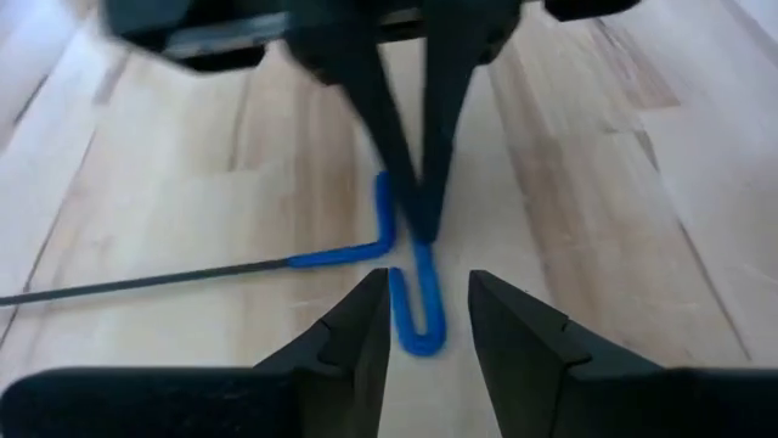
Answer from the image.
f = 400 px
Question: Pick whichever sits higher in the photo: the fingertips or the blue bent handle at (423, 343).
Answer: The fingertips.

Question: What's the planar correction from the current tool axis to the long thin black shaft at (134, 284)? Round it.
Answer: Left by 11 centimetres; down by 2 centimetres.

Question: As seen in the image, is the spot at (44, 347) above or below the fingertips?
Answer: Below.

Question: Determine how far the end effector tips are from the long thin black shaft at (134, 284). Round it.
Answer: About 12 centimetres.

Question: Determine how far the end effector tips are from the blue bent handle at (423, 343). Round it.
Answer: About 3 centimetres.

